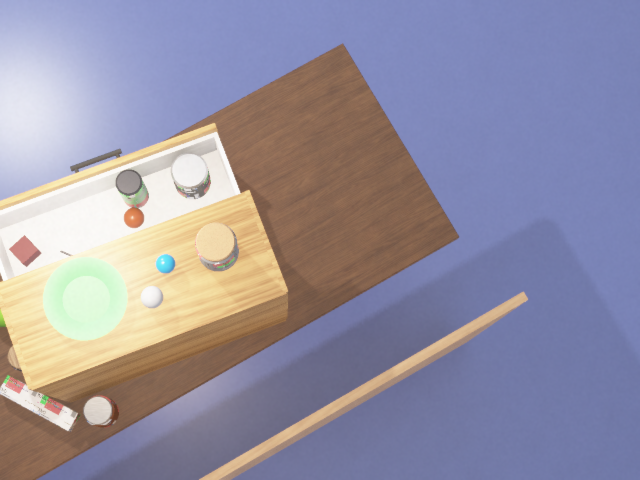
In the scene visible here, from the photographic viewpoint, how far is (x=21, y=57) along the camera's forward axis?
3734 mm

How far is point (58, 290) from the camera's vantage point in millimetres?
2451

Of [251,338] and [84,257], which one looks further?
[251,338]

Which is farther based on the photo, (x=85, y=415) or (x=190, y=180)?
(x=85, y=415)

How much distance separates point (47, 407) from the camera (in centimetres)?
283.1

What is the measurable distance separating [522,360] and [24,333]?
5.381 ft

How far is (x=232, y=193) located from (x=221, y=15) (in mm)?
1260

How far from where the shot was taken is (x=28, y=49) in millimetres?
3739

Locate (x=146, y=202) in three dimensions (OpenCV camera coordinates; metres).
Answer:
(-0.355, -0.077, 2.634)

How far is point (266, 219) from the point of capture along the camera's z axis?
9.709ft

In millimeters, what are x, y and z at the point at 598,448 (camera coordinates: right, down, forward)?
(776, 581, 3583)

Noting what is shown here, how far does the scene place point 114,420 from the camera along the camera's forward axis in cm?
283.3

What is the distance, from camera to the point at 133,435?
3553 mm

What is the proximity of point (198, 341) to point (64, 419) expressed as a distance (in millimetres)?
391

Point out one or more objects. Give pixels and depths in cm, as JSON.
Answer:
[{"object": "cube", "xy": [25, 251], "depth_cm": 257.6}, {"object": "ball", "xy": [152, 297], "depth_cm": 242.1}]

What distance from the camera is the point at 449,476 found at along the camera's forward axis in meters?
3.558

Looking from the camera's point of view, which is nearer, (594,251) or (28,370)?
(28,370)

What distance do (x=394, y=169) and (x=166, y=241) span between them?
71.0 cm
